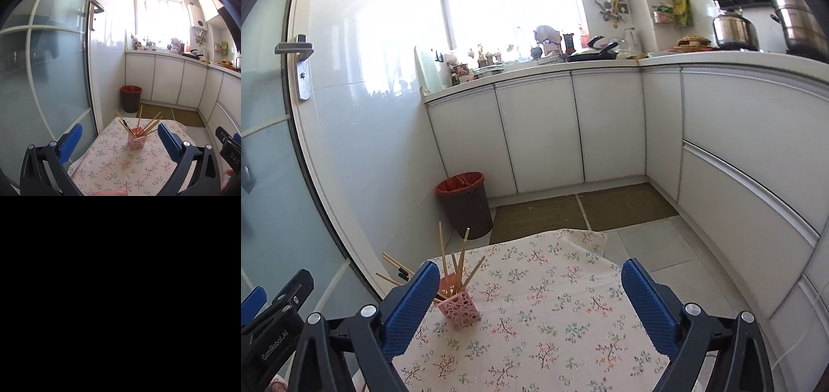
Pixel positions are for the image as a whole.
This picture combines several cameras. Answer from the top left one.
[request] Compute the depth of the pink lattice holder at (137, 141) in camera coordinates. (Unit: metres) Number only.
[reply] 0.400
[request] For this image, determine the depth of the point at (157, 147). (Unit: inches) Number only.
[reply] 16.9
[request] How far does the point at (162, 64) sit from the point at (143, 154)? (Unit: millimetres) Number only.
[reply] 1059
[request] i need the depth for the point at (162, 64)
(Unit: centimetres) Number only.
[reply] 105.2
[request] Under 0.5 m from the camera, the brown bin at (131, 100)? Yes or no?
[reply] No
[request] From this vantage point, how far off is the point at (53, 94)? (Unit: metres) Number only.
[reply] 0.243
